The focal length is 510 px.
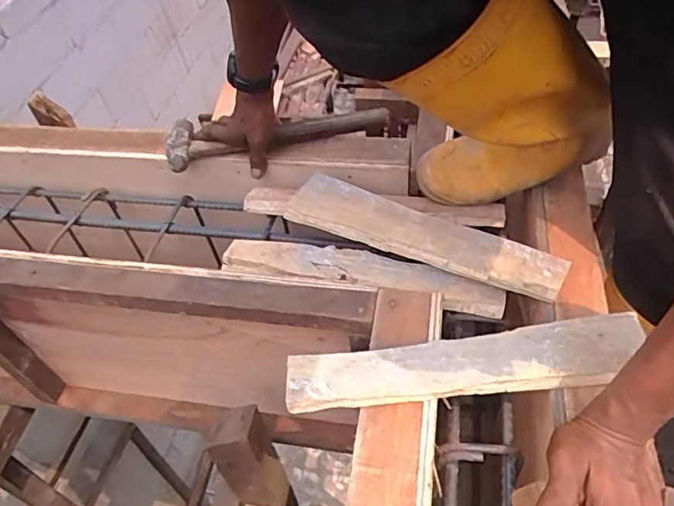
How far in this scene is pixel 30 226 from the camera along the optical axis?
0.910m

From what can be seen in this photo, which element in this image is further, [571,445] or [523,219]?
[523,219]

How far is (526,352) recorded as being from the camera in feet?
1.603

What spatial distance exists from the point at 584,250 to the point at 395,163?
26.8 cm

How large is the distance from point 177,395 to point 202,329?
240 mm

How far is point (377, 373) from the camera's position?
1.593 feet

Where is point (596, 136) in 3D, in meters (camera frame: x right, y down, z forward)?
(0.300, -0.136, 0.588)

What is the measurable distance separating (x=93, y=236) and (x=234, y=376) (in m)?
0.389

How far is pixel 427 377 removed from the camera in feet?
1.579

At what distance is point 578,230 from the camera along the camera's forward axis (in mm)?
602

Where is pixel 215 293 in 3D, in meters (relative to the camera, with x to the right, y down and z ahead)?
(-0.139, 0.046, 0.590)

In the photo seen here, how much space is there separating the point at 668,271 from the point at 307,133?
0.487 meters

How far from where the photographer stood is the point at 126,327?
74.7cm

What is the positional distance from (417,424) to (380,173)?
36.0 cm

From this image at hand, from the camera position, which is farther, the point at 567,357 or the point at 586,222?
the point at 586,222

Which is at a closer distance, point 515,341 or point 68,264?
point 515,341

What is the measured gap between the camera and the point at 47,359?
882mm

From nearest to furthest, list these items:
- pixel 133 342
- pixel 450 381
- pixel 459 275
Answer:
pixel 450 381 → pixel 459 275 → pixel 133 342

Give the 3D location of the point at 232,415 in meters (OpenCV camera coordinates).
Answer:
(-0.137, 0.213, 0.677)

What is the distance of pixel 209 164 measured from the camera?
0.738 meters

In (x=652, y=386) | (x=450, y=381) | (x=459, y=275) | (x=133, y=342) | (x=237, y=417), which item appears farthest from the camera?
(x=133, y=342)

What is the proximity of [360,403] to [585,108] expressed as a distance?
39.9 cm

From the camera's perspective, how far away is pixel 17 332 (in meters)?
0.821
